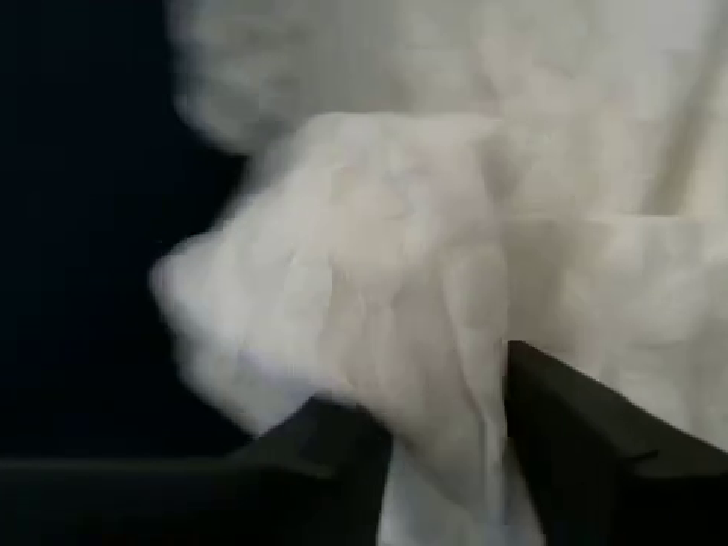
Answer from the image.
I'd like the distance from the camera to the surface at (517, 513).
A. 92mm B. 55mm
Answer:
A
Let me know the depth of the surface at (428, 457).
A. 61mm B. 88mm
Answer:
B
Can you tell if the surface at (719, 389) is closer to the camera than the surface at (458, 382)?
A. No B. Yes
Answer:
A
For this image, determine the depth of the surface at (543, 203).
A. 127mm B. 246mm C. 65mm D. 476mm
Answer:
A
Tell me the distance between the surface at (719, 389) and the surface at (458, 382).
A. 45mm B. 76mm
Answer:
B
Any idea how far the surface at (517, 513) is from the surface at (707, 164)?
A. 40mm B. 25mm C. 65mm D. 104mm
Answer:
D
